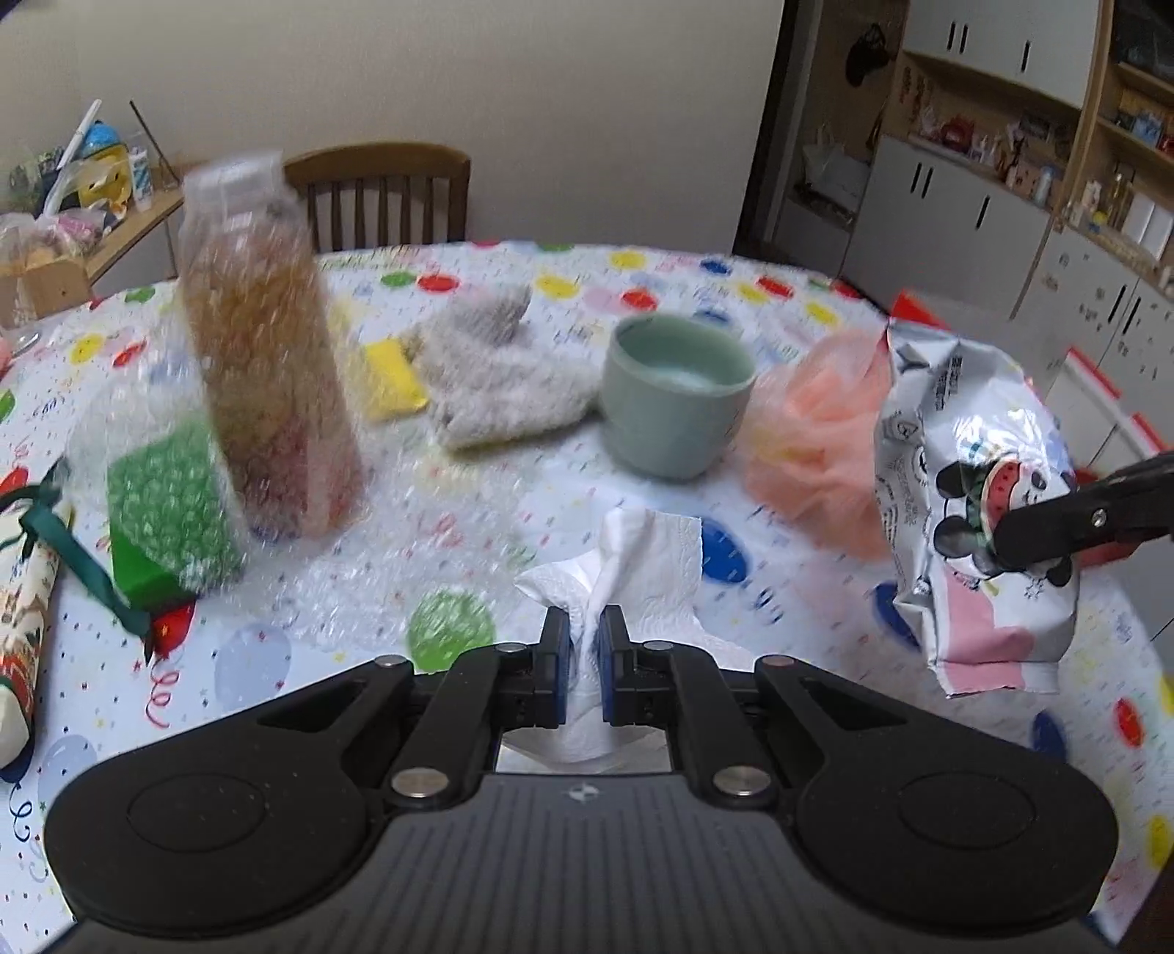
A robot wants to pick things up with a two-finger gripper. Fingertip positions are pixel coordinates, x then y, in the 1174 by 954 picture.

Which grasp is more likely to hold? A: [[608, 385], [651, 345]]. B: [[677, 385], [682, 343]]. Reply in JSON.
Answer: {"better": "B", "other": "finger_hits_object"}

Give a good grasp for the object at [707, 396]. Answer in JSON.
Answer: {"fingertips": [[598, 372], [749, 413]]}

